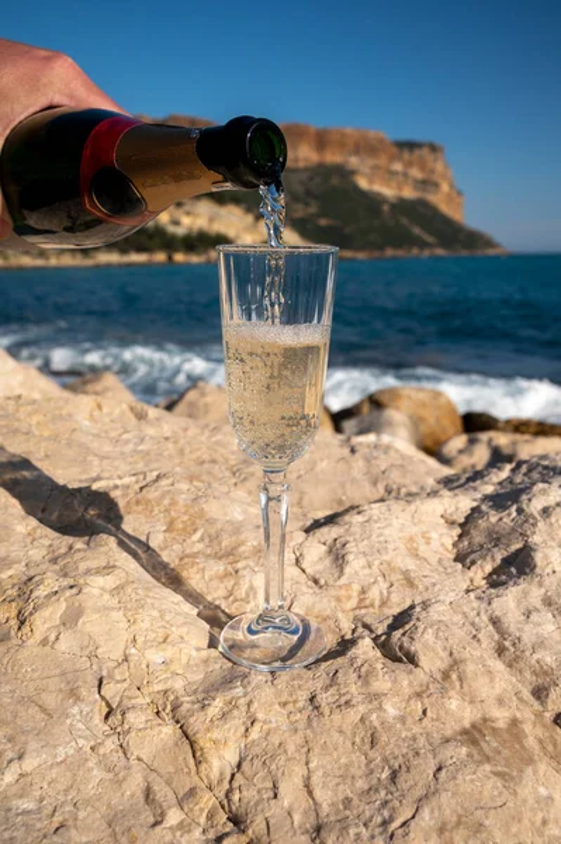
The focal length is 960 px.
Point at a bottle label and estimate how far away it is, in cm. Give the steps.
Pixel: (106, 159)
Opposite edges: (104, 120), (107, 221)
Apparent span = sqrt((107 - 104)^2 + (221 - 120)^2) = 101 px
Real span: about 5.6 cm
Depth = focal length * real span / apparent span = 960 * 5.6 / 101 = 53.2 cm
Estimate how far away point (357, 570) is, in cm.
57.8
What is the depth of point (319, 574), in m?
0.59
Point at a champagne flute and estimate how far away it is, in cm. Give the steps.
Pixel: (273, 415)
Opposite edges: (273, 668), (277, 251)
Apparent span = sqrt((277 - 273)^2 + (668 - 251)^2) = 417 px
Real span: about 22.3 cm
Depth = focal length * real span / apparent span = 960 * 22.3 / 417 = 51.3 cm
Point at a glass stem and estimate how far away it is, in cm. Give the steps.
Pixel: (274, 539)
Opposite edges: (273, 614), (274, 473)
Apparent span = sqrt((274 - 273)^2 + (614 - 473)^2) = 141 px
Real span: about 7.8 cm
Depth = focal length * real span / apparent span = 960 * 7.8 / 141 = 53.1 cm
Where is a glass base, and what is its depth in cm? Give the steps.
Pixel: (272, 640)
Opposite edges: (221, 640), (324, 642)
Apparent span = sqrt((324 - 221)^2 + (642 - 640)^2) = 103 px
Real span: about 5.6 cm
Depth = focal length * real span / apparent span = 960 * 5.6 / 103 = 52.2 cm
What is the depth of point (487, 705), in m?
0.47
